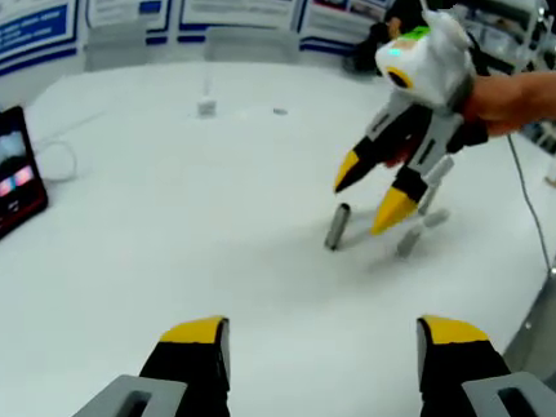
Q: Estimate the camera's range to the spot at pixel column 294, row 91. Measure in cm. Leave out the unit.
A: 75.3
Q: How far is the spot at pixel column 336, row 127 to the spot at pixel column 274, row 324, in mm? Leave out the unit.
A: 462
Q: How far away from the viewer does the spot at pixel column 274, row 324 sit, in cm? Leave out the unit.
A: 21.6
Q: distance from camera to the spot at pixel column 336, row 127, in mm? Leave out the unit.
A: 565
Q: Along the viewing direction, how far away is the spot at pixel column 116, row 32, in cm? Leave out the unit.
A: 132.6
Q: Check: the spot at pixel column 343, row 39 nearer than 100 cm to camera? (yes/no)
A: No.
